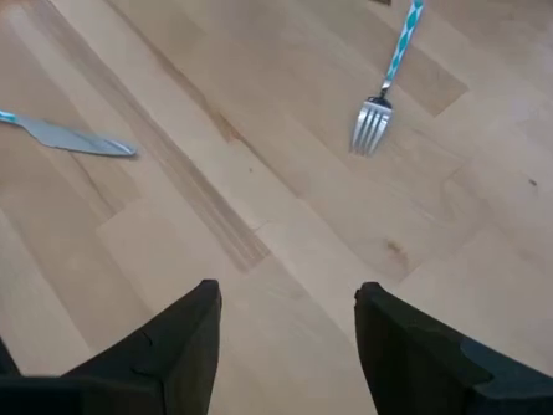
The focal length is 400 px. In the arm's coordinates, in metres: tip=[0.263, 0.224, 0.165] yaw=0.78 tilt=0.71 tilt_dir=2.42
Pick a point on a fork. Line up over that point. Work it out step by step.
Fork: pixel (380, 100)
Spot straight below the gripper: (279, 340)
Offset right in the image ~ 0.088 m
Offset up in the image ~ 0.194 m
Image right, in the arm's axes = (cos(yaw), sin(yaw)) = (cos(0.78), sin(0.78)) = (0.711, 0.703)
Image up, in the arm's axes = (-sin(yaw), cos(yaw)) = (-0.703, 0.711)
Move = offset right * image right + offset up * image up = 0.088 * (0.711, 0.703) + 0.194 * (-0.703, 0.711) = (-0.074, 0.200) m
Goal = tip + move = (0.263, 0.224) + (-0.074, 0.200) = (0.189, 0.424) m
Length of the move = sqrt((-0.074)**2 + 0.200**2) = 0.213 m
Lined up to begin with (within 0.02 m)? 0.213 >= 0.02, so no
